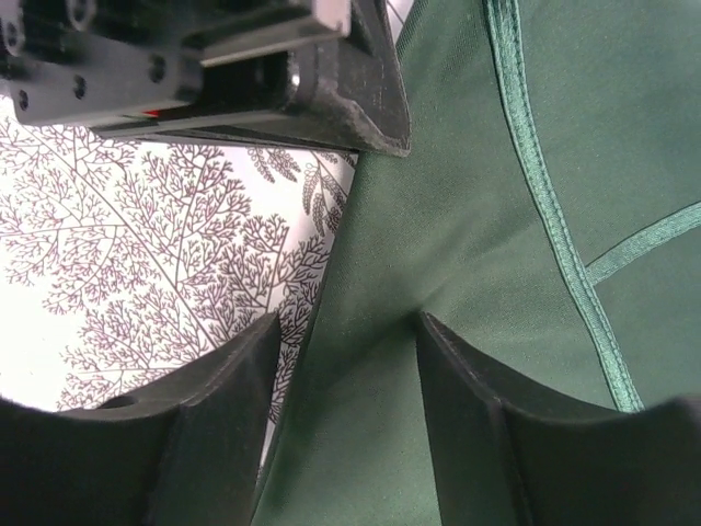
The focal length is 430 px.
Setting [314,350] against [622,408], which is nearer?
[314,350]

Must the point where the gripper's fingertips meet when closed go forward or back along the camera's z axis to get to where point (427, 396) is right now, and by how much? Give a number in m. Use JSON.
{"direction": "back", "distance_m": 0.019}

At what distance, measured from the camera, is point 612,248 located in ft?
0.536

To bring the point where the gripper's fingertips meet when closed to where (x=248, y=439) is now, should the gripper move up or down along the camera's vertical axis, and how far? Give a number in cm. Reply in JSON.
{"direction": "down", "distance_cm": 2.4}

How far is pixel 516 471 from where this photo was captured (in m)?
0.061

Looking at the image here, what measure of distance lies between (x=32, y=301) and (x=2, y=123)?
0.059 m

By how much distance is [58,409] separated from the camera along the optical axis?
148 millimetres

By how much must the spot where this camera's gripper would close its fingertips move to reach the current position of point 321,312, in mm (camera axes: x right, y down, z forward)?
(-9, -3, 2)

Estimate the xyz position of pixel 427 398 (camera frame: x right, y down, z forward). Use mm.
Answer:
(23, 39, 130)

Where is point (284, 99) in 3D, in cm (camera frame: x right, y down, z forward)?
(-0.9, -2.3, 5.9)

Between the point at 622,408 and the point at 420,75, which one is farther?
the point at 622,408

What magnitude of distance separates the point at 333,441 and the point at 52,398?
100 millimetres

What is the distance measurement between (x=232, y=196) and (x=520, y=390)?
0.361ft

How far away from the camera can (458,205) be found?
6.07 inches

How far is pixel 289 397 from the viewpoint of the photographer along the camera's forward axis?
155 millimetres

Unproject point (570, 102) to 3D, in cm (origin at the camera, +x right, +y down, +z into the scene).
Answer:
(8.2, -6.1, 15.9)

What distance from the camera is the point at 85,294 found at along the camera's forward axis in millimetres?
146

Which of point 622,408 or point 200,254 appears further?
point 622,408

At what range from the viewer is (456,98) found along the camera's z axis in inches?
6.04

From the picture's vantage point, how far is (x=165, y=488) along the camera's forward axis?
2.43 inches

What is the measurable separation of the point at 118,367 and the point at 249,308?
0.050m

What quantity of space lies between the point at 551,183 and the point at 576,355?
68 millimetres

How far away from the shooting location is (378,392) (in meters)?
0.159

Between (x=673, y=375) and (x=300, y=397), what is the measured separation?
151mm

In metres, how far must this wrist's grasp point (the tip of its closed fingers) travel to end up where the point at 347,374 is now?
0.021
